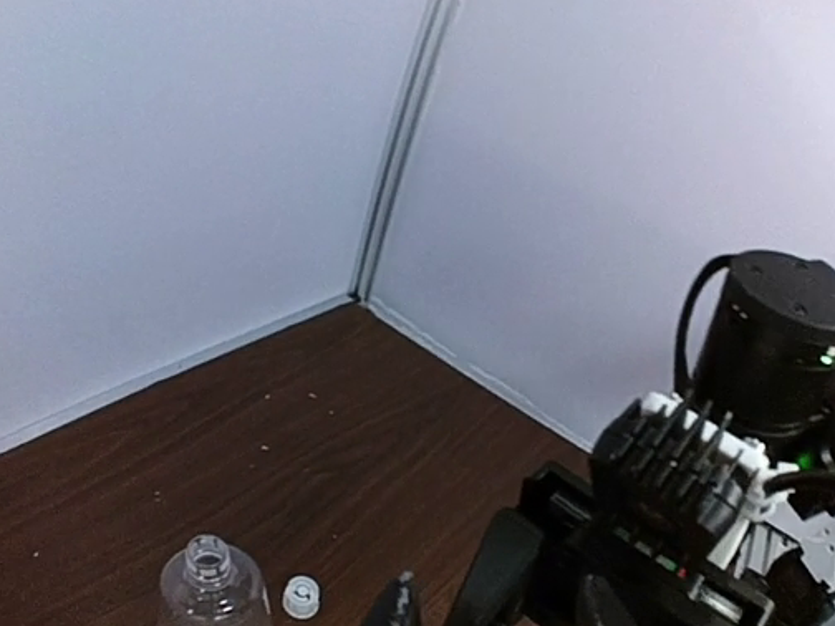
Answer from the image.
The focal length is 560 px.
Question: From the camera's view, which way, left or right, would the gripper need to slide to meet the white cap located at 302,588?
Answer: left

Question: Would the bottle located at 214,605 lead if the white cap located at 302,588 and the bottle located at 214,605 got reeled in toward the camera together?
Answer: yes

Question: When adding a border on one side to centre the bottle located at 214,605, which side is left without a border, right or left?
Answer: right

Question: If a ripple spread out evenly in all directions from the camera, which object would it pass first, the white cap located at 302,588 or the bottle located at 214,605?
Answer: the bottle

